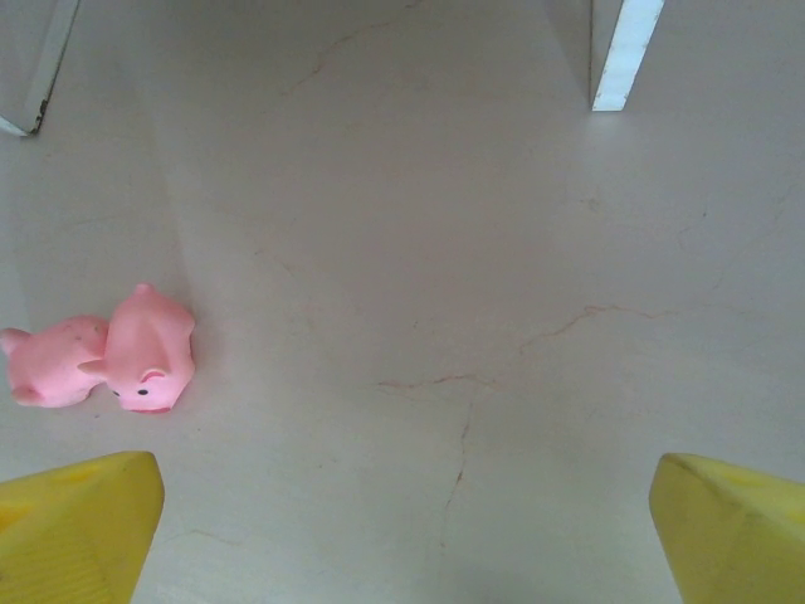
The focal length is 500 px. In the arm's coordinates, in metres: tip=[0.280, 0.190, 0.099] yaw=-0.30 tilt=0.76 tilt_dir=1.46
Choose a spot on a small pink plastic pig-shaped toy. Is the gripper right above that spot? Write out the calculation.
Small pink plastic pig-shaped toy: pixel (146, 365)
Going straight down, the gripper lands at: (447, 463)
Error right in the picture ≈ -0.107 m
Error up in the picture ≈ 0.033 m
Picture right, in the arm's axes = (cos(yaw), sin(yaw)) = (cos(-0.30), sin(-0.30)) = (0.955, -0.296)
Picture up, in the arm's axes = (-sin(yaw), cos(yaw)) = (0.296, 0.955)
Move = error right * picture right + error up * picture up = -0.107 * (0.955, -0.296) + 0.033 * (0.296, 0.955) = (-0.092, 0.063) m
Goal = tip + move = (0.280, 0.190) + (-0.092, 0.063) = (0.188, 0.253) m
Length of the move = sqrt((-0.092)^2 + 0.063^2) = 0.112 m
Lined up (within 0.02 m)? 0.112 >= 0.02, so no
